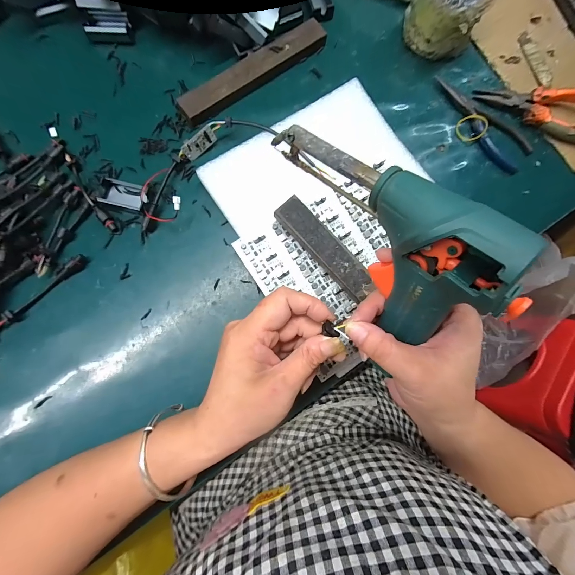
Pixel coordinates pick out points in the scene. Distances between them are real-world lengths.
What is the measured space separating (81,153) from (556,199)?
592 millimetres

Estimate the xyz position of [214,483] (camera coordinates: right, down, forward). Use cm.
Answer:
(-8.2, 22.1, 30.4)

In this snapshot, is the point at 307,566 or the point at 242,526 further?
the point at 242,526

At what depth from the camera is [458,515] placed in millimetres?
171

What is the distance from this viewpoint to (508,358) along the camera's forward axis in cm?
70.2

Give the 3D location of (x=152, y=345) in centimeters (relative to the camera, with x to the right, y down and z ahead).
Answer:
(-14.5, 6.3, 29.3)

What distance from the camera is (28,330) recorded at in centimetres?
28.8

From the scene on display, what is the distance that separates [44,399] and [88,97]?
348mm

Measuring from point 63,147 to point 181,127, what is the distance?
0.136 m

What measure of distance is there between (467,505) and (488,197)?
0.333 meters

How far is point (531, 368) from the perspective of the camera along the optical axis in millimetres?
671

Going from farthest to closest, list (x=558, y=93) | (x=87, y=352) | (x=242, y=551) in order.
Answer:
(x=558, y=93) > (x=87, y=352) > (x=242, y=551)

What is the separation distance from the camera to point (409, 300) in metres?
0.172

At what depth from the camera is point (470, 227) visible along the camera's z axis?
0.128 metres

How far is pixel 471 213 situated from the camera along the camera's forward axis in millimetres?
131

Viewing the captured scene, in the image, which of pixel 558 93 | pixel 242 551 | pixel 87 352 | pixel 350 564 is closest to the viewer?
pixel 350 564

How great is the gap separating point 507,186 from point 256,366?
0.387 metres

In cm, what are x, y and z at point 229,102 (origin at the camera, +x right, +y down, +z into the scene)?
(-7.1, -22.6, 33.7)

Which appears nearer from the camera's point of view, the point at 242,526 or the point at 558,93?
the point at 242,526

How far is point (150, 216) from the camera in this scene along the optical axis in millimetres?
303

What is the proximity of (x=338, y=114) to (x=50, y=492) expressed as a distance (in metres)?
0.438

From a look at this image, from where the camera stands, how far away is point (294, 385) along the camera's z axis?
7.23 inches

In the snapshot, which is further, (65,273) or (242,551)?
(65,273)
